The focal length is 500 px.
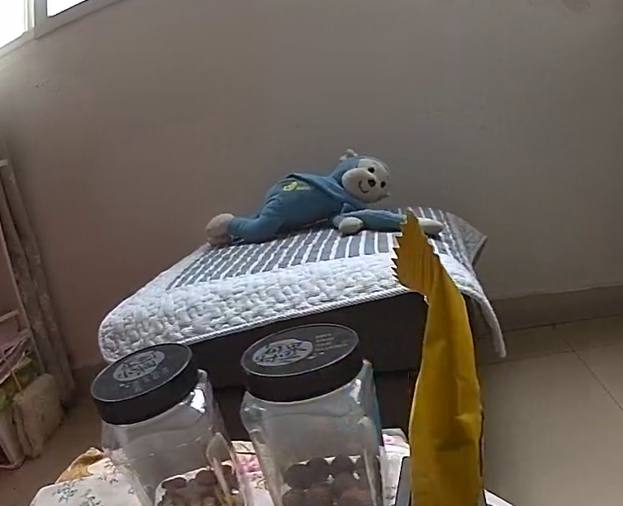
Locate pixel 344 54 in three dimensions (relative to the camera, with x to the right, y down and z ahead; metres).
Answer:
(0.054, -0.477, 1.142)

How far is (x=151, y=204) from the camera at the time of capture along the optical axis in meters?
1.27

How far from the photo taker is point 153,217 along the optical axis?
4.191ft

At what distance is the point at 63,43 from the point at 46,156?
12.33 inches

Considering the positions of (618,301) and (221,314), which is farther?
(618,301)

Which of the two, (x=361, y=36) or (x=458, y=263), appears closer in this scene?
(x=458, y=263)

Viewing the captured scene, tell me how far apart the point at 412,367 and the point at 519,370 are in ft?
1.73

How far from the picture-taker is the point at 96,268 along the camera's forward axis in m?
1.32

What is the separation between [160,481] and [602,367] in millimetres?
982

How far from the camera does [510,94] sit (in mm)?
1116

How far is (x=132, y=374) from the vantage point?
380 mm

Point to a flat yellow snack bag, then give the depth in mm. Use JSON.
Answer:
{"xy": [447, 399], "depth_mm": 65}

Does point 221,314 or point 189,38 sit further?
point 189,38

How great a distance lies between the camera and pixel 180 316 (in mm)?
696

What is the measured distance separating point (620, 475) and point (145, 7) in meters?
1.47

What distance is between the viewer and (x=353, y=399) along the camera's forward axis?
34.3 cm

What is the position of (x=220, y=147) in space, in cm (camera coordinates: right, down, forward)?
(-23.2, -26.2, 122.1)

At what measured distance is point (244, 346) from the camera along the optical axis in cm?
65.7
